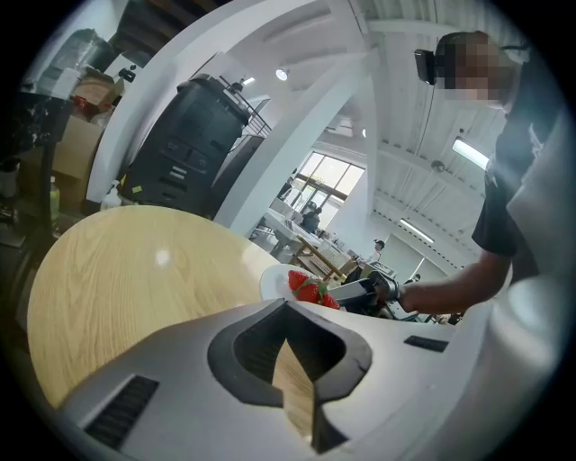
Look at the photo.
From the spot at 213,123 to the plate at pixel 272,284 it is one thousand sixteen millimetres.
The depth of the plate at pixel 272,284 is one hundred ninety-five millimetres.
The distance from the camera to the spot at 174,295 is one hundred forty-nine millimetres.
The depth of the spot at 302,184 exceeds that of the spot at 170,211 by five thousand four hundred eleven millimetres.
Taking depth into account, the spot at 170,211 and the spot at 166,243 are one hundred fifty-seven millimetres apart.
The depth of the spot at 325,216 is five thousand eighty-one millimetres.
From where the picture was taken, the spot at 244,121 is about eight hundred eleven millimetres away.
